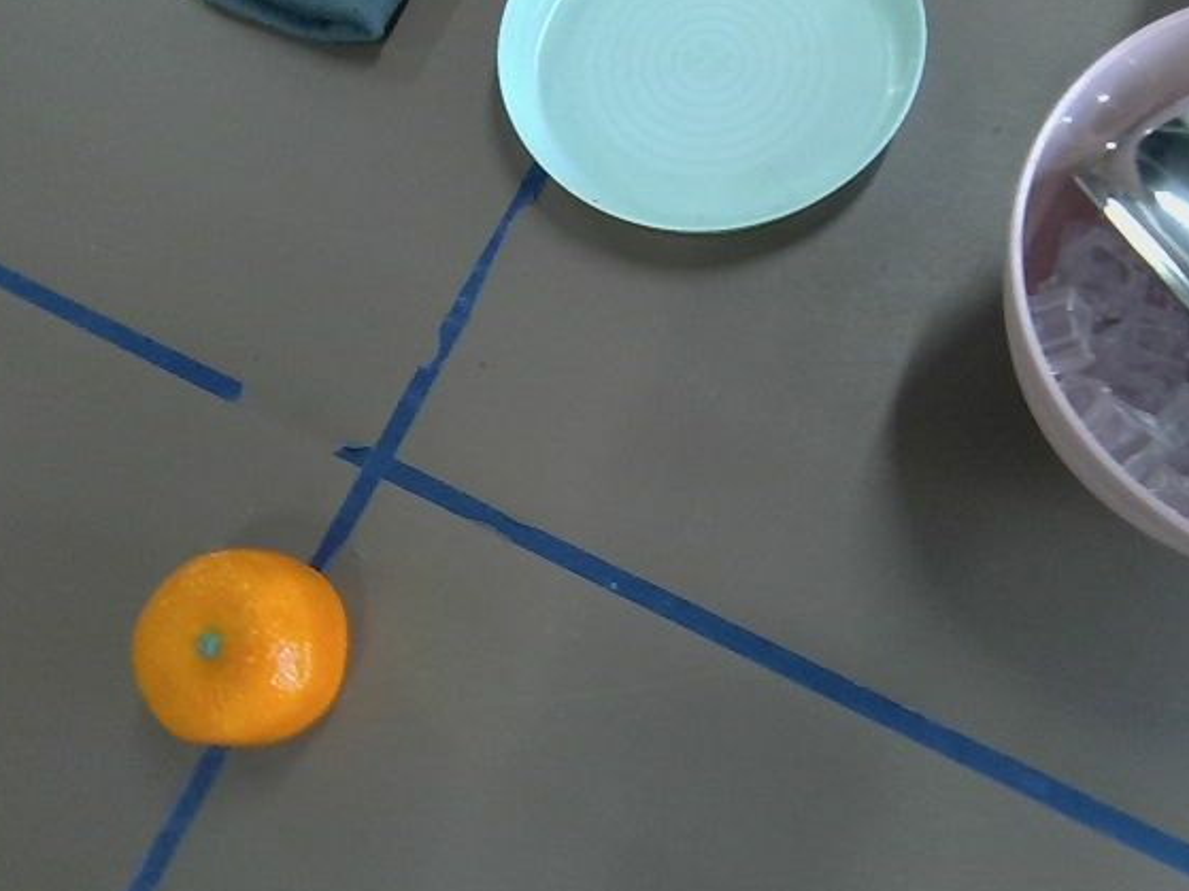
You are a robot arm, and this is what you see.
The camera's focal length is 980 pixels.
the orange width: 74 millimetres
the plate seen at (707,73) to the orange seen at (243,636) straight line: 302 millimetres
